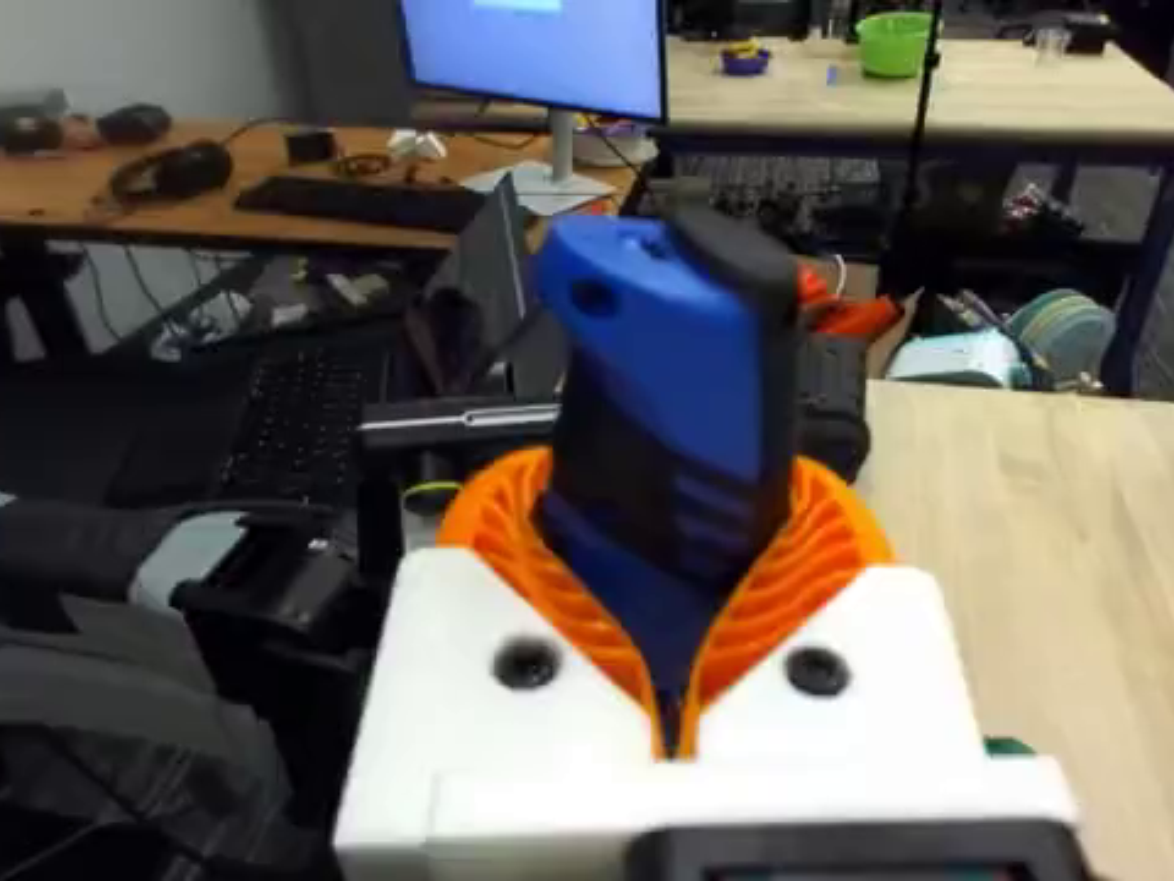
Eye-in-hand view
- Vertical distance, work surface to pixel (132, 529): 0.202m
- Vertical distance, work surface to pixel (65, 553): 0.201m
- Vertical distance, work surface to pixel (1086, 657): 0.000m
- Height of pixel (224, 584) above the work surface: 0.200m
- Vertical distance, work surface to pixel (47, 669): 0.138m
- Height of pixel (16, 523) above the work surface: 0.203m
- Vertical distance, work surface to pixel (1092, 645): 0.000m
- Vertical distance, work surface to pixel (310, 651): 0.186m
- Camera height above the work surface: 0.437m
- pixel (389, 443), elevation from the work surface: 0.300m
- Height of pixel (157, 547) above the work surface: 0.201m
